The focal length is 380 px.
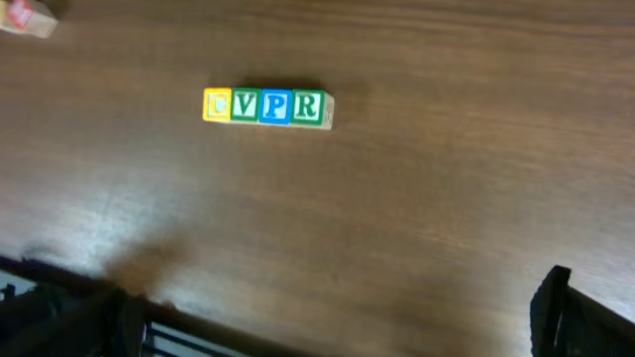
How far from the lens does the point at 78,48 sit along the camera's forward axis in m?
0.446

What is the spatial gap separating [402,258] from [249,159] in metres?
0.175

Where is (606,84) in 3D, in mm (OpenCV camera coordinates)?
(219, -71, 284)

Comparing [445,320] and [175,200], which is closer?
[445,320]

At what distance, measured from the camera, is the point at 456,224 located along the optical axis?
1.057ft

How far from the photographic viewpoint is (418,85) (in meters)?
0.327

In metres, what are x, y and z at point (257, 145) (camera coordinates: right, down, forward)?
(-0.060, -0.033, 0.378)

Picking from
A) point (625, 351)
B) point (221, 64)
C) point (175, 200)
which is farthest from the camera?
point (175, 200)

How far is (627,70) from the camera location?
27.9cm

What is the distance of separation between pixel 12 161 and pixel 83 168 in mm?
124

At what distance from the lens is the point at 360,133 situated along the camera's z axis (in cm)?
34.5

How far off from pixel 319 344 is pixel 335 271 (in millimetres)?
75

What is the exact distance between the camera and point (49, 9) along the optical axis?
17.94 inches

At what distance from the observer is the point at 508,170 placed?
30.8 cm

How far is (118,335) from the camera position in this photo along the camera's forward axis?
8.3cm

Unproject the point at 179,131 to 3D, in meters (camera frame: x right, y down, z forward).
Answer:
(-0.149, -0.051, 0.406)

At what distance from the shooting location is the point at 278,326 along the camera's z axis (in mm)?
379

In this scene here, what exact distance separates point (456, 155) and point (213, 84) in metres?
0.250

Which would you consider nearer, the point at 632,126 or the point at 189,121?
the point at 632,126

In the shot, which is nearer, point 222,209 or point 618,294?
point 618,294

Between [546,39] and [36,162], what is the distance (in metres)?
0.574

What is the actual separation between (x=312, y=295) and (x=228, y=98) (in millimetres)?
204

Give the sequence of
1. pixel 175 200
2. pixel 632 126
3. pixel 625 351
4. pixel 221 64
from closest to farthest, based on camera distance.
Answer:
pixel 625 351, pixel 632 126, pixel 221 64, pixel 175 200
